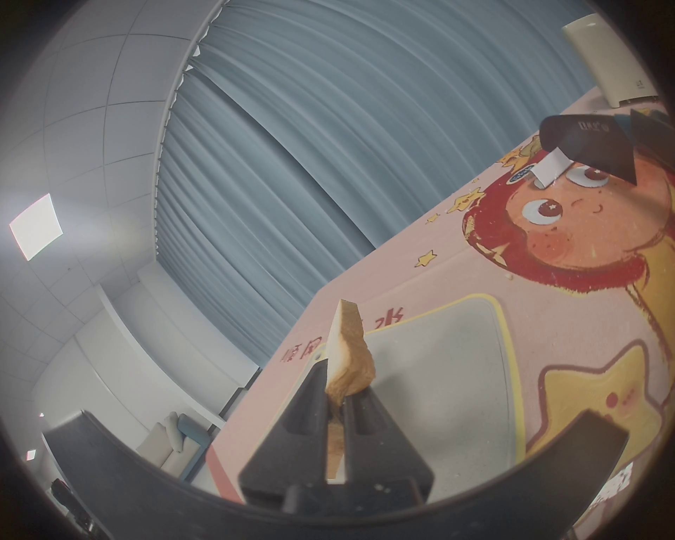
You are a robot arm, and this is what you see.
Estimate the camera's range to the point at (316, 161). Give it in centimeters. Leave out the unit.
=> 89.3
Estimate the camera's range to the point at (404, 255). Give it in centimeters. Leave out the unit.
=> 32.8
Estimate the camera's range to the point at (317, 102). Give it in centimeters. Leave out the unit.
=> 75.5
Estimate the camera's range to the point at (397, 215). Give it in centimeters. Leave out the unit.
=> 89.8
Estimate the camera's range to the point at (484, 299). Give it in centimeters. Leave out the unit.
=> 12.1
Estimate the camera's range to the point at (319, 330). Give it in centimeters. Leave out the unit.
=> 34.5
